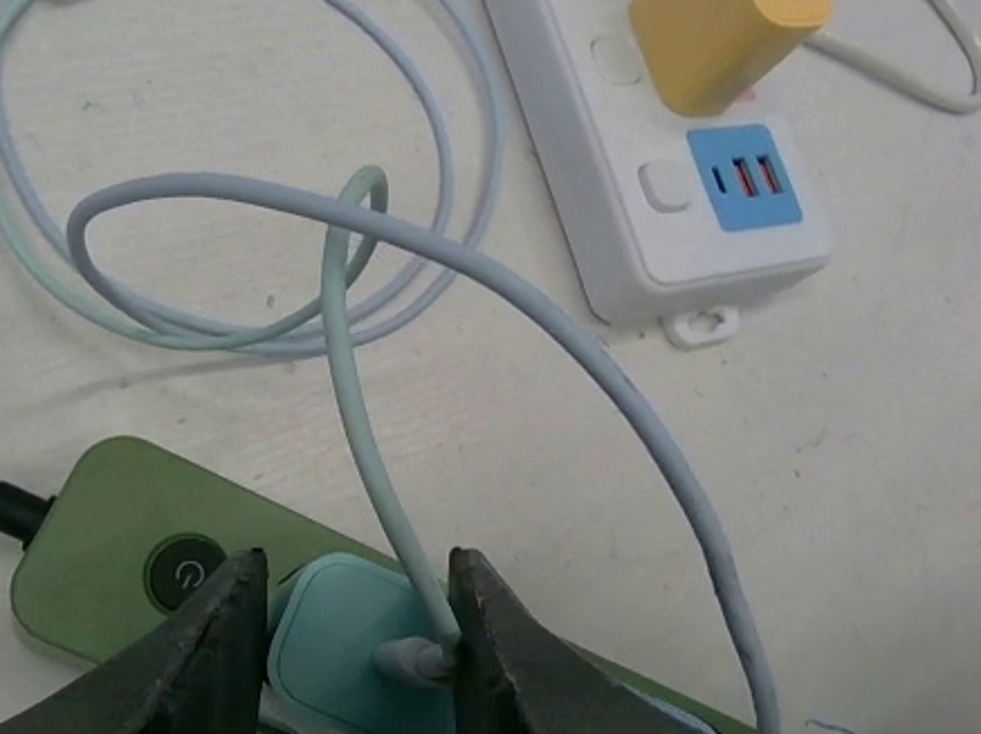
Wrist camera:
### To tow the white power strip at 694,216 over to the green power strip at 140,524, which way should the robot drag it, right or left?
A) left
B) right
A

### Is it accurate to tell a viewer of this photo that the green power strip at 140,524 sits on the left side of the white power strip at 694,216?
A) yes
B) no
A

